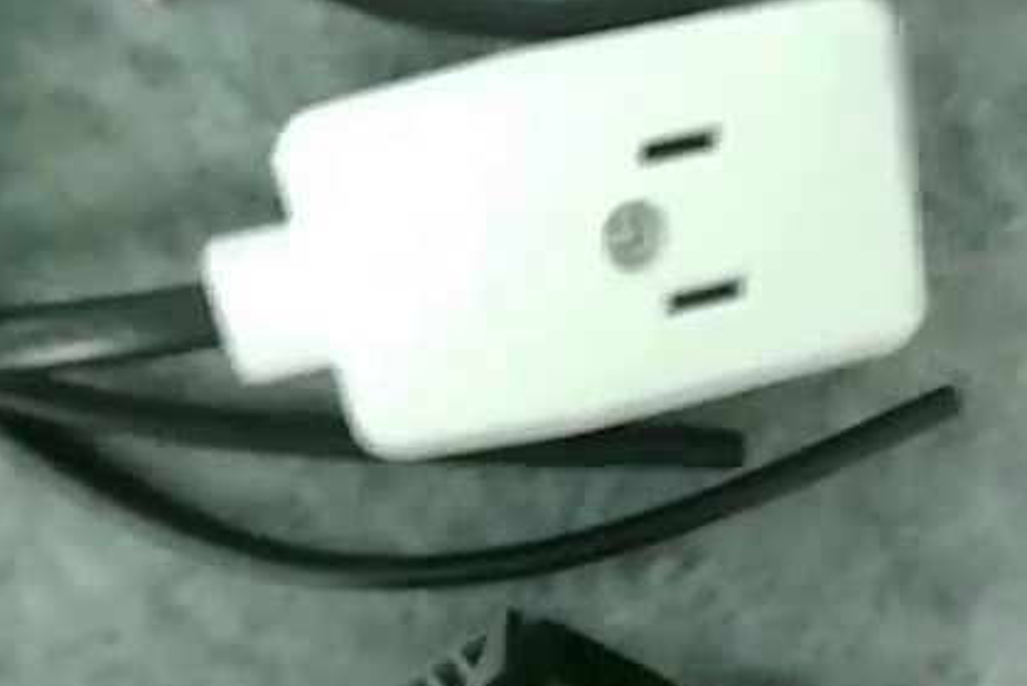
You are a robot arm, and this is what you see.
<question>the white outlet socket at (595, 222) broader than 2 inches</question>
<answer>No.</answer>
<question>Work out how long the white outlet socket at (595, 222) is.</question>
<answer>5.7 centimeters.</answer>
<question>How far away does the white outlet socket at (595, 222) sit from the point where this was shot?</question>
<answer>8.6 centimeters.</answer>
